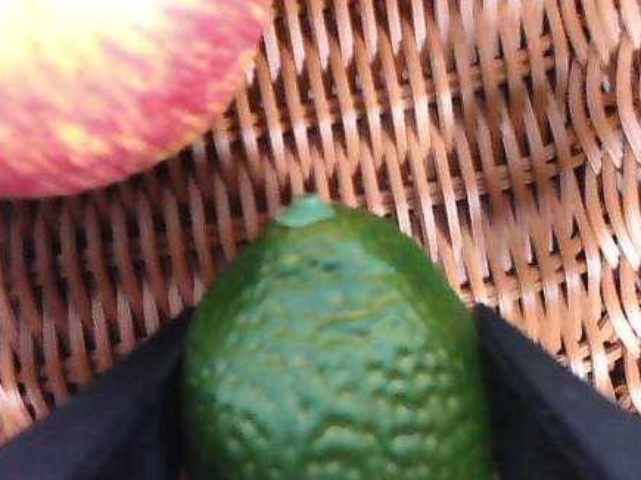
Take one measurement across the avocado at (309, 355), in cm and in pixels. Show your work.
Real span ≈ 4.3 cm
Endpoints: (184, 355), (479, 355)
Span in the image = 479 − 184 = 295 px
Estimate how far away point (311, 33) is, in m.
0.144
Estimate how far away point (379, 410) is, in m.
0.083
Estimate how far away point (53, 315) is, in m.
0.144
